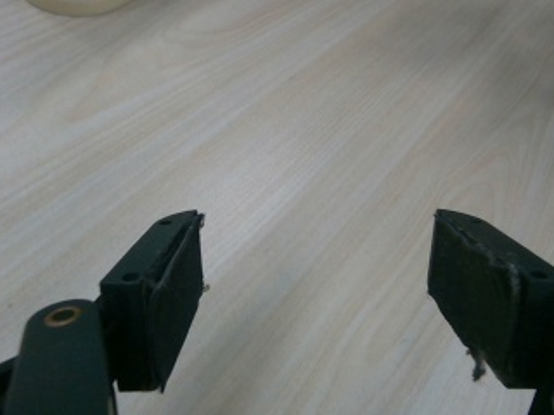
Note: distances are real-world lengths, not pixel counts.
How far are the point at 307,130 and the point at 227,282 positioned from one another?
3.73 inches

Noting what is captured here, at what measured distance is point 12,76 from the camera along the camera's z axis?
0.189 m

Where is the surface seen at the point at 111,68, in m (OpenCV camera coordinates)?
(-0.088, -0.074, 0.202)

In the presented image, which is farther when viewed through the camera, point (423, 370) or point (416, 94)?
point (416, 94)

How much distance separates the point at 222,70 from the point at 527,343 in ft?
0.644

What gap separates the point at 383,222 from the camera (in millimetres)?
185

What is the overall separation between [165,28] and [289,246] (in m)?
0.152

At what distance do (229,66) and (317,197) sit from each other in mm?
96

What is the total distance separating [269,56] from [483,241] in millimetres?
185

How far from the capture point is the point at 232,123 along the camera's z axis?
198 mm

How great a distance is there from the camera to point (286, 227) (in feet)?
0.575

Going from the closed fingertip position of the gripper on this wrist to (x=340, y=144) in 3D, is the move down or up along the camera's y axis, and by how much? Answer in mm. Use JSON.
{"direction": "up", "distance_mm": 42}

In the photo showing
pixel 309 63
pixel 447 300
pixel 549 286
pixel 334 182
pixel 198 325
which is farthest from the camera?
pixel 309 63

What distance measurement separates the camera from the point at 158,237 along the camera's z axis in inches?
3.23

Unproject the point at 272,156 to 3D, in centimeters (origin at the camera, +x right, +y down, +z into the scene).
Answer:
(-0.2, -2.6, 19.3)

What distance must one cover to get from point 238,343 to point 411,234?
0.099 metres

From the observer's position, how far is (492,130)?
23.2 centimetres

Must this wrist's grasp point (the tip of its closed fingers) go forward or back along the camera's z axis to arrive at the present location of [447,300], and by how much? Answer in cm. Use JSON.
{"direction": "back", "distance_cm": 2.2}

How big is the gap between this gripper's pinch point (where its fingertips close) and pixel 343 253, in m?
0.065

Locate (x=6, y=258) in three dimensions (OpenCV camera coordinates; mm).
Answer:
(-105, 20, 148)

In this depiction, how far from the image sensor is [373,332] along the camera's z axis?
15.8 cm

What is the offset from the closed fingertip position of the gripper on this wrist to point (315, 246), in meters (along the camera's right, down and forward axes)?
(0.005, 0.010, 0.060)

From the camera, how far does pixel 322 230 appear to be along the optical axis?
0.582ft

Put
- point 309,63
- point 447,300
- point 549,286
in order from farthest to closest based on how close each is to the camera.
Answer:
1. point 309,63
2. point 447,300
3. point 549,286

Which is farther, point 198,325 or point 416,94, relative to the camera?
point 416,94

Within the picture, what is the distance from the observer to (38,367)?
0.054 meters
